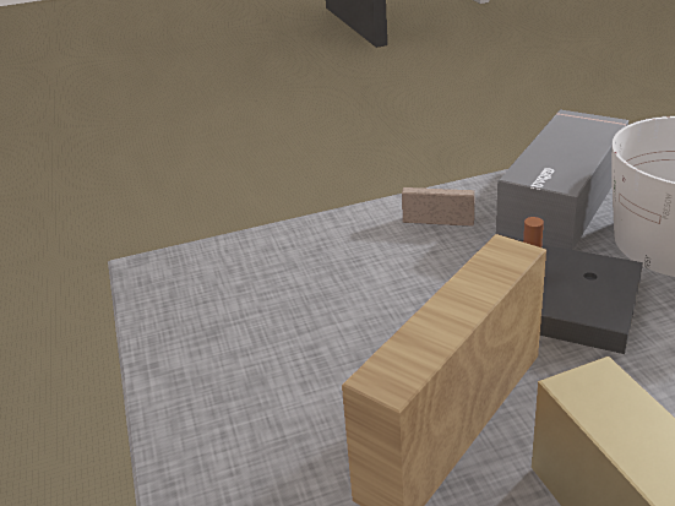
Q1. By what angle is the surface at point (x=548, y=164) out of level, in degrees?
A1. 0

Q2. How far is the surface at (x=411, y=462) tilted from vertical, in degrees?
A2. 0

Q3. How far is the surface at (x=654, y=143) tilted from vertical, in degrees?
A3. 6

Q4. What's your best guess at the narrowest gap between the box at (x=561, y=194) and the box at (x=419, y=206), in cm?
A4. 1.8

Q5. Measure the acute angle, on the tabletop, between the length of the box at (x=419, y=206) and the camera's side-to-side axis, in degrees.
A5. 12

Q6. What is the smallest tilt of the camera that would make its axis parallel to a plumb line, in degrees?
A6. 57

